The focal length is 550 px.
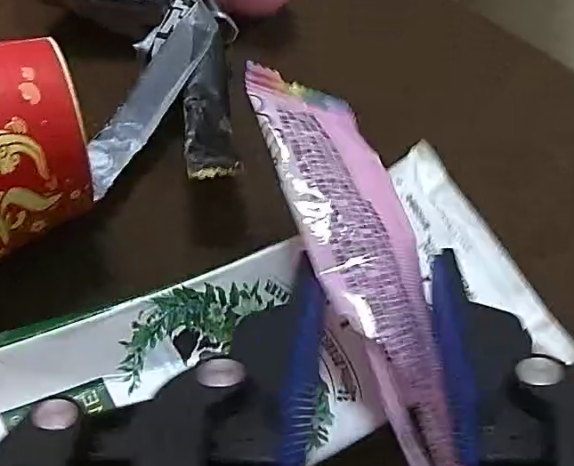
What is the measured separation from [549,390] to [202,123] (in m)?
0.13

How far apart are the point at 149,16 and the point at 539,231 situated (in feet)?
0.54

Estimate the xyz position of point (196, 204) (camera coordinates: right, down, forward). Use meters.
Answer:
(-0.029, -0.008, 0.173)

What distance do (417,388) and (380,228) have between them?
33mm

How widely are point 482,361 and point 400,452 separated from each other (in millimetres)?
74

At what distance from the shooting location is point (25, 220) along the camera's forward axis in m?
0.13

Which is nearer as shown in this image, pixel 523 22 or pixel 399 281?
pixel 399 281

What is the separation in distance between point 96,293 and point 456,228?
0.10m

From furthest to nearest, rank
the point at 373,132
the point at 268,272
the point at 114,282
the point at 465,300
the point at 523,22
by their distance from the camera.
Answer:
the point at 523,22, the point at 373,132, the point at 114,282, the point at 268,272, the point at 465,300

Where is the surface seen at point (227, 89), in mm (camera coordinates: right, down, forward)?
(-21, -48, 184)

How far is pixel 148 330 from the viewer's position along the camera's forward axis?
4.72 inches

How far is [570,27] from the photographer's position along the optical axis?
43.80 inches

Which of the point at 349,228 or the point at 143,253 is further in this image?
the point at 143,253

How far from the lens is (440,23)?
9.40 inches

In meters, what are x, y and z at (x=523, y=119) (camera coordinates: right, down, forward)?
(0.102, -0.047, 0.218)

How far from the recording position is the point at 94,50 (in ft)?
0.64

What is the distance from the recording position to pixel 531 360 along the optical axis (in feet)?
0.26

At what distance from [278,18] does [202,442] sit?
7.50 inches

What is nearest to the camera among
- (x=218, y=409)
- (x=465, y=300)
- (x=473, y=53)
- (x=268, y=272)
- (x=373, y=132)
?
(x=218, y=409)

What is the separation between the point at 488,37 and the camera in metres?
0.24

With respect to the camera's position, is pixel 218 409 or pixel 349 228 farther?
pixel 349 228

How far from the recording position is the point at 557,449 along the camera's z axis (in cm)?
6.3

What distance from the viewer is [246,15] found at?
0.21 meters
